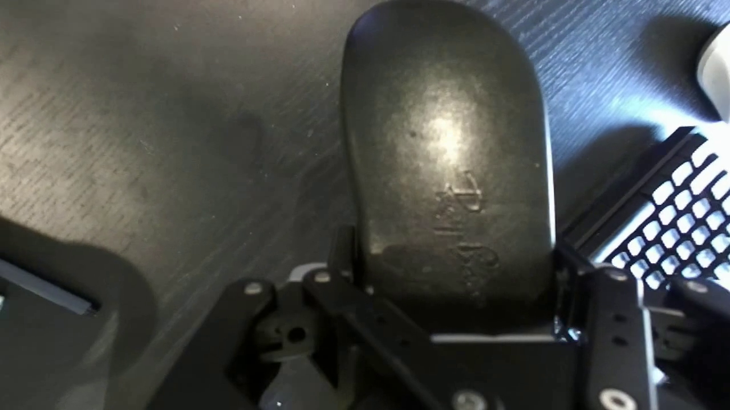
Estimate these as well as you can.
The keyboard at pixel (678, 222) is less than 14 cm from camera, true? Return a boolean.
False
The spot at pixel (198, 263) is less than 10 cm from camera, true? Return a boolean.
False
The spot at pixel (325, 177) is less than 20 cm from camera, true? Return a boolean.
False
